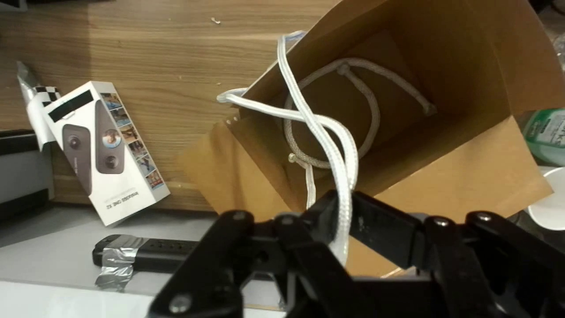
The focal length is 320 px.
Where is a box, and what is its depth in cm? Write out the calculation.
Position in the image: (87, 118)
Edge pixels: (72, 91), (137, 210)
Apparent span = √((137 − 72)² + (210 − 91)²) = 136 px
Real span ≈ 22.6 cm
Depth = focal length × real span / apparent span = 320 × 22.6 / 136 = 53.2 cm
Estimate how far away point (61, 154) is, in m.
0.620
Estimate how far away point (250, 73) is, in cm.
56.8
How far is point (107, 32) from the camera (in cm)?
57.6
